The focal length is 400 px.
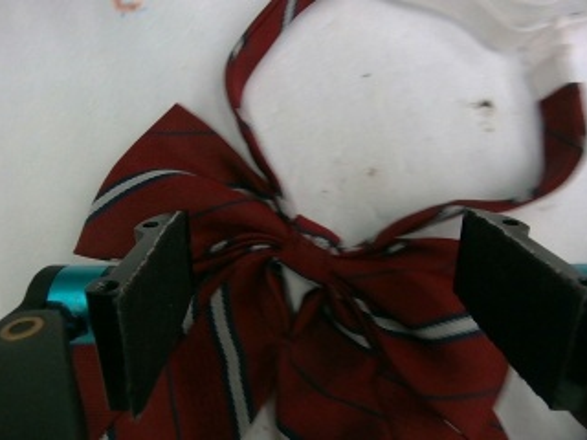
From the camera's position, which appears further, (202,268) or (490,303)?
(202,268)

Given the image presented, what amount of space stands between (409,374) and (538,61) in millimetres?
128

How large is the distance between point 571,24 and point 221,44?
13.4 cm

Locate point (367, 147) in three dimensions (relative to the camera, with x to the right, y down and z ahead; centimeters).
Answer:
(2.5, -2.5, 13.8)

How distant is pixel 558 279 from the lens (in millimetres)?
66

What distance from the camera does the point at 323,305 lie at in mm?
104

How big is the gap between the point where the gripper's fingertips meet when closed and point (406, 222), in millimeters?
35

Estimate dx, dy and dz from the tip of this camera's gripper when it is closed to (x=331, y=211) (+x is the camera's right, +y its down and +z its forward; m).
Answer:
(0.007, -0.009, 0.019)

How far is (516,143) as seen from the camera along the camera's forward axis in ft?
0.463

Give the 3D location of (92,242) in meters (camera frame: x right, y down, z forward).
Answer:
(-0.053, 0.006, 0.103)

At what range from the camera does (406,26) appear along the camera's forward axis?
0.150 meters

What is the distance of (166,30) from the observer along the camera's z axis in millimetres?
145

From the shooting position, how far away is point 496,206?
134 millimetres

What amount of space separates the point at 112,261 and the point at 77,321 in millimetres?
42

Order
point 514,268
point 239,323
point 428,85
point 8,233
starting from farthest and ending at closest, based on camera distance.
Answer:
1. point 428,85
2. point 8,233
3. point 239,323
4. point 514,268

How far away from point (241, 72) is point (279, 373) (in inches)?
3.95

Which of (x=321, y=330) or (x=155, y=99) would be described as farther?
(x=155, y=99)

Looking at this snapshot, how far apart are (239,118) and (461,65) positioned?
0.084 metres

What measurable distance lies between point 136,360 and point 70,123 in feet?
0.337

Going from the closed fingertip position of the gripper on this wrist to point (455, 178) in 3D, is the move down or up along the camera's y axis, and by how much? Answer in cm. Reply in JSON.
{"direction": "up", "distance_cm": 2.0}

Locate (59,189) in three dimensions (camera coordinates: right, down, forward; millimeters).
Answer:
(-77, -10, 128)

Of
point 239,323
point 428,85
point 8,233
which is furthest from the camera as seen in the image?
point 428,85

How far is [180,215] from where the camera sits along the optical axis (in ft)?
0.291

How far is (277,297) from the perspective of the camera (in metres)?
0.103

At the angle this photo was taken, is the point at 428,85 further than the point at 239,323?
Yes

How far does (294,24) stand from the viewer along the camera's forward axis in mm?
148

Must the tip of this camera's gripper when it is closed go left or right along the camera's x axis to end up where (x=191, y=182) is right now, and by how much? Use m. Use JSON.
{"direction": "left", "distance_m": 0.032}
